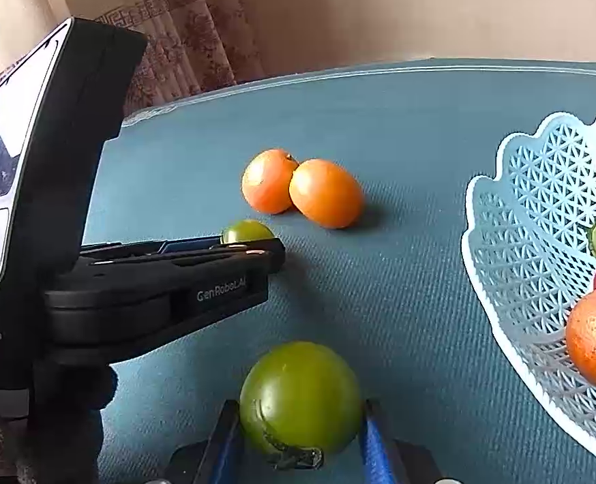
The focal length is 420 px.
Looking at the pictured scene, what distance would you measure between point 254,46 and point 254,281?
1.40 meters

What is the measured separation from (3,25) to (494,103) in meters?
0.71

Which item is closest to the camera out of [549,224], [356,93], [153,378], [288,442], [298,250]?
[288,442]

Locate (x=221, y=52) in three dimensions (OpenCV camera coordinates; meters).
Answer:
(-0.203, -0.521, 1.050)

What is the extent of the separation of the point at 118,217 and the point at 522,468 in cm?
33.9

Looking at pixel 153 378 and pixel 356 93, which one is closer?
pixel 153 378

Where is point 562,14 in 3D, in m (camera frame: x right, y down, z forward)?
(0.818, -0.762, 0.994)

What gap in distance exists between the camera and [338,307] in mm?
200

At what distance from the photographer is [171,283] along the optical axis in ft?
0.37

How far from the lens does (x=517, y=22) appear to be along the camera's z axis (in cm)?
107.3

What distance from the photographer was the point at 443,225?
0.737 feet

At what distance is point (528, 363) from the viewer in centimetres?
10.2

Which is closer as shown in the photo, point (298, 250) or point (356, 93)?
point (298, 250)

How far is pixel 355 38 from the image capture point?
1283mm

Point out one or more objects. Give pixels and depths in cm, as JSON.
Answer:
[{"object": "bigger green tomato", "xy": [301, 397], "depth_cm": 9.8}, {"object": "light blue lattice basket", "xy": [529, 262], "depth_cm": 16.2}]

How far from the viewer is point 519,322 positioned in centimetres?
13.4

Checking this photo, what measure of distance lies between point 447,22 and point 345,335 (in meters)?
1.31

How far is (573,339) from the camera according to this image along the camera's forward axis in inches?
4.94
